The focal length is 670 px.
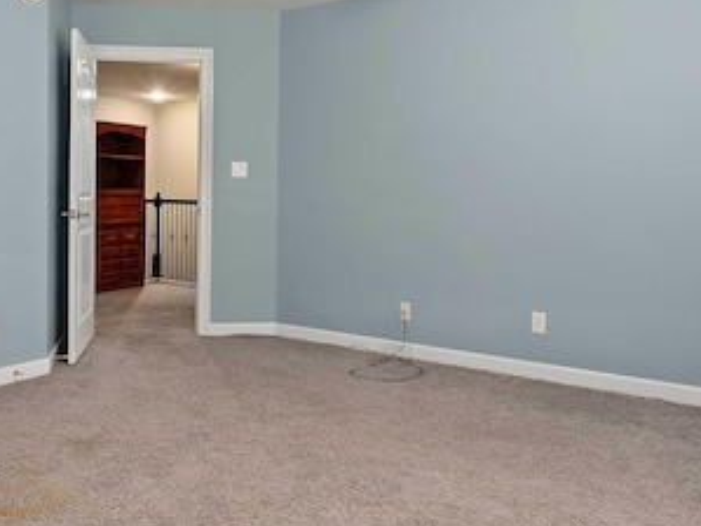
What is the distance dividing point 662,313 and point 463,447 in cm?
151

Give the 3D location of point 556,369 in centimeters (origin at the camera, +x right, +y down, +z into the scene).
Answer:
(111, 58, 422)

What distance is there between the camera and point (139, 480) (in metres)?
2.43

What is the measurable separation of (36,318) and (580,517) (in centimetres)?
276

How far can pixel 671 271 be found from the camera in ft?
12.7

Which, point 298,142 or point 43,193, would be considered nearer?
point 43,193

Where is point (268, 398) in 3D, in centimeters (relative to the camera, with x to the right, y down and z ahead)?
(-45, 69, 354)

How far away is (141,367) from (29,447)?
134 cm

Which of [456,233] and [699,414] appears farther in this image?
[456,233]

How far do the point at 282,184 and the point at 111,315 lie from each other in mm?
1987

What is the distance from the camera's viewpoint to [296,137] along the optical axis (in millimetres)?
4934

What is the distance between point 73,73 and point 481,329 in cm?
292

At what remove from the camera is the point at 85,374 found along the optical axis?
3.74 metres

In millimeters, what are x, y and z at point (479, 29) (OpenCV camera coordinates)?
(764, -1449, 4260)

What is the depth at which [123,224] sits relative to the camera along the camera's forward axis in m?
7.31

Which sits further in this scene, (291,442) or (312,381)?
(312,381)

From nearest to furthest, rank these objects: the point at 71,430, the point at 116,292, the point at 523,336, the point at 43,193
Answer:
1. the point at 71,430
2. the point at 43,193
3. the point at 523,336
4. the point at 116,292

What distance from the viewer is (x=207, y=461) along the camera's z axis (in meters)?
2.65

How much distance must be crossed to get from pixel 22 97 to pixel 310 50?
218 centimetres

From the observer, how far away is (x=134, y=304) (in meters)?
6.31

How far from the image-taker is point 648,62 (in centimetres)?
383

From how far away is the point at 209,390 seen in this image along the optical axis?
359 centimetres

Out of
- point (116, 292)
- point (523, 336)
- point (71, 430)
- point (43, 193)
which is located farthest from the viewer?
point (116, 292)
